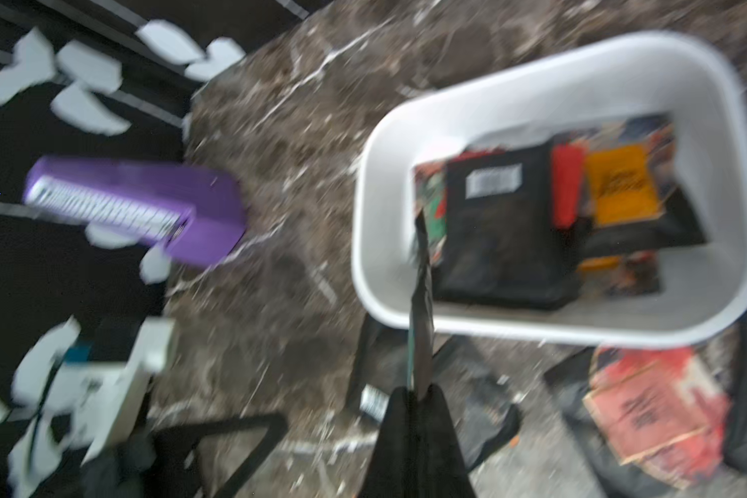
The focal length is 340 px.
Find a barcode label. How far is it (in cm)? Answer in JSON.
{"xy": [499, 180], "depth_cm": 23.8}
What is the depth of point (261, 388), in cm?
39.0
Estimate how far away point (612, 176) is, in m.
0.228
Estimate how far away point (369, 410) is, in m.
0.313
